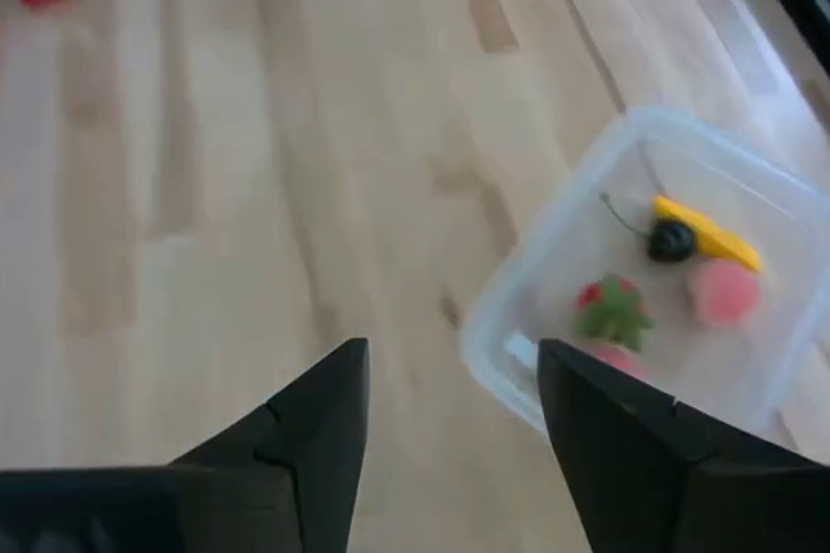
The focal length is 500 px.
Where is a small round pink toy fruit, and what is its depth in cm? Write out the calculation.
Position in the image: (723, 284)
Opposite edges: (724, 260), (724, 326)
Apparent size = 326 - 260 = 66 px
Physical size: about 3.4 cm
Distance from the camera = focal length * physical size / apparent size = 500 * 3.4 / 66 = 25.8 cm
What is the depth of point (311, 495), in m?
0.064
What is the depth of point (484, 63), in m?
0.329
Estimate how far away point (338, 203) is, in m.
0.297
